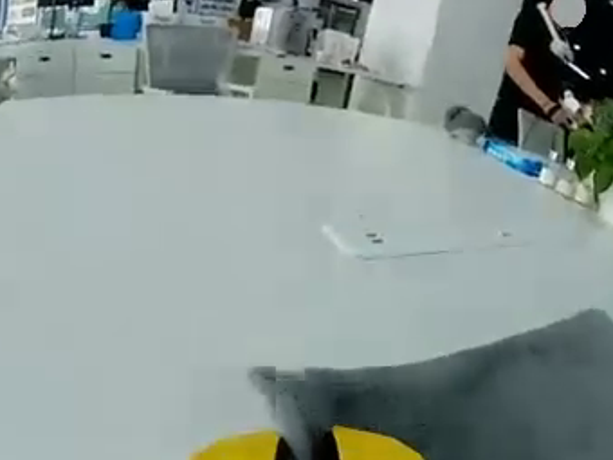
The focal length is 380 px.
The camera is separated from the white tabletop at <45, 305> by 19.1 cm.
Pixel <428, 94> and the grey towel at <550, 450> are 335.3 cm apart.
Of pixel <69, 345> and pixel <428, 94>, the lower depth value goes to pixel <69, 345>.
